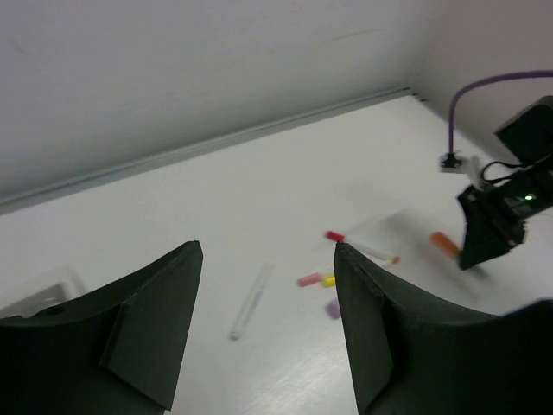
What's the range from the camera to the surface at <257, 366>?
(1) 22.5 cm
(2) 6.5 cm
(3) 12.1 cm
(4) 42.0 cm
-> (4) 42.0 cm
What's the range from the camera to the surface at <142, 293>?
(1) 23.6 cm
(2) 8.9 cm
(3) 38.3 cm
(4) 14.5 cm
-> (2) 8.9 cm
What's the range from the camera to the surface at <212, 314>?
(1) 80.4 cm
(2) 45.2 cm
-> (2) 45.2 cm
